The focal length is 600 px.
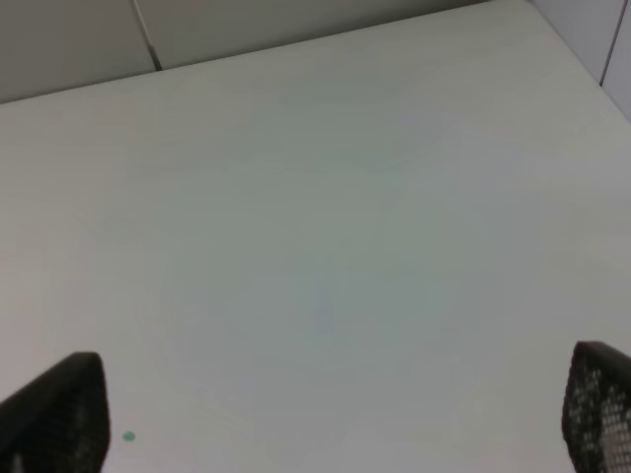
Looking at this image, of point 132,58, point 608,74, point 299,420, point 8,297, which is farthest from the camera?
point 132,58

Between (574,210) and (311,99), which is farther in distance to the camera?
(311,99)

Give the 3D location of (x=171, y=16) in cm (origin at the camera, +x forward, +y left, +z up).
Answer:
(61.9, 15.0, 22.6)

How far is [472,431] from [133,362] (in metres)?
0.23

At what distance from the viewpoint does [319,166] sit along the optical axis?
0.53m

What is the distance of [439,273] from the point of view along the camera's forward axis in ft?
1.47

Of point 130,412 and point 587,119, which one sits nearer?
point 130,412

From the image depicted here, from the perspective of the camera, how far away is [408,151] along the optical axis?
53.5 cm

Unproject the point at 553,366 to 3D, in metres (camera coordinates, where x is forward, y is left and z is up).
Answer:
(0.391, -0.152, -0.083)

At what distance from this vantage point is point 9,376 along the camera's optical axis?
42.2 centimetres

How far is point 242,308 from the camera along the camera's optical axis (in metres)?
0.45

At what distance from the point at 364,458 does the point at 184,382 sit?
132 millimetres

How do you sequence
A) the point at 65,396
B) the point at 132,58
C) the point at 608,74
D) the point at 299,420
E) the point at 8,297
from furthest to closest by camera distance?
the point at 132,58 → the point at 608,74 → the point at 8,297 → the point at 299,420 → the point at 65,396

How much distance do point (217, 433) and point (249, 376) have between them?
0.04m

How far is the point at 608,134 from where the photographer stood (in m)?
0.52

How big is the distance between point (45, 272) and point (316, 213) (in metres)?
0.22

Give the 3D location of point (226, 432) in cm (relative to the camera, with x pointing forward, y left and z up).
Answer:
(38.6, 5.8, -12.4)

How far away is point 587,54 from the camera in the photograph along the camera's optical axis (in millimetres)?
574

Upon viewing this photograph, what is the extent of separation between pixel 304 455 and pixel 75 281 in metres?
0.23

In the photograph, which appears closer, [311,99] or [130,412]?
[130,412]

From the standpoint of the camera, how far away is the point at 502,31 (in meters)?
0.64

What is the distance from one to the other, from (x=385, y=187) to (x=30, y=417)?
1.439ft

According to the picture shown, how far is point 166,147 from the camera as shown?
0.57 m
